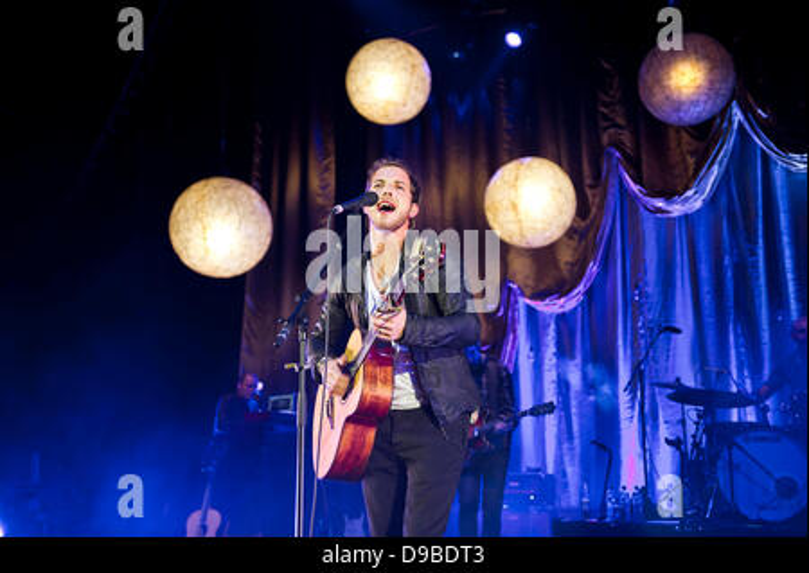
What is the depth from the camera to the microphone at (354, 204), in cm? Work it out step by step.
Edges: (330, 211), (378, 196)
Physical span across the line of sight ≈ 20.6 cm
Span in pixels = √((378 - 330)² + (211 - 196)²) = 50 px
Focal length ≈ 750 px
Distance = focal length · physical span / span in pixels = 750 · 20.6 / 50 = 309.0 cm
